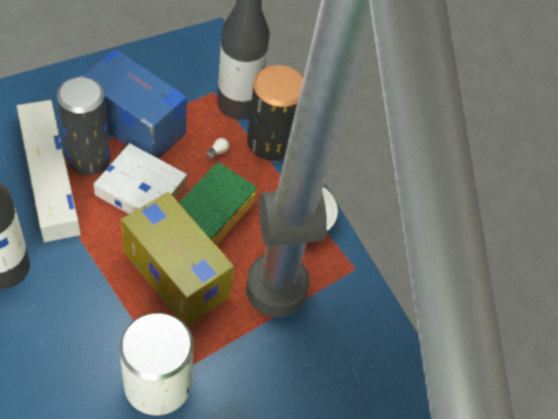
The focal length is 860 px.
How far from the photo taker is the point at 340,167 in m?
2.23

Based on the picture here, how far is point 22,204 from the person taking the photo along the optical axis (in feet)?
3.50

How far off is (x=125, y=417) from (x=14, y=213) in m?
0.25

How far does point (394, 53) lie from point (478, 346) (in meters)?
0.17

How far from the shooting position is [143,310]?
1.01 m

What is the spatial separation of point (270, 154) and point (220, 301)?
0.22 meters

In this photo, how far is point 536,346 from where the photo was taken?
200.7cm

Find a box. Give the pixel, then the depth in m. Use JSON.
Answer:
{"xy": [177, 258], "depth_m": 0.961}

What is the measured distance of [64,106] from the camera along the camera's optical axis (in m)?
0.99

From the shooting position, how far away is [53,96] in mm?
1164

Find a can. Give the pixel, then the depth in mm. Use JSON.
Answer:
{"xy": [84, 125], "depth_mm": 1011}

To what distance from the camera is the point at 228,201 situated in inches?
41.68

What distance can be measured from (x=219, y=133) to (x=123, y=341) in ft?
1.26

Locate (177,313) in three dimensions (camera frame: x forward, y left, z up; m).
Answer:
(0.998, 0.118, -0.121)

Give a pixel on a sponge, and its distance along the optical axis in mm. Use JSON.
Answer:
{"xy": [218, 201], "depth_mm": 1057}

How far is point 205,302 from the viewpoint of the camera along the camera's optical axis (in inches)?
38.79

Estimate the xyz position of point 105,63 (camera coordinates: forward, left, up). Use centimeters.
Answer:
(110.3, 22.1, 18.6)
